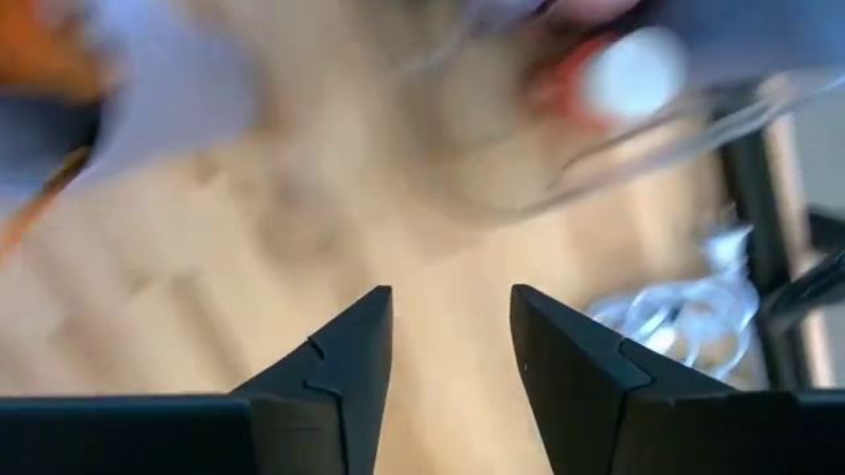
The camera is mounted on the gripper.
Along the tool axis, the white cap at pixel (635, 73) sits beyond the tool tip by 2.2 inches.
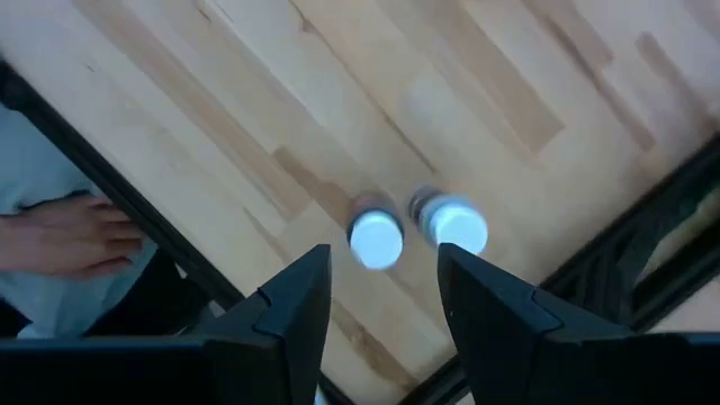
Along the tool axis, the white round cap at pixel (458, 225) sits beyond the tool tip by 3.1 inches.
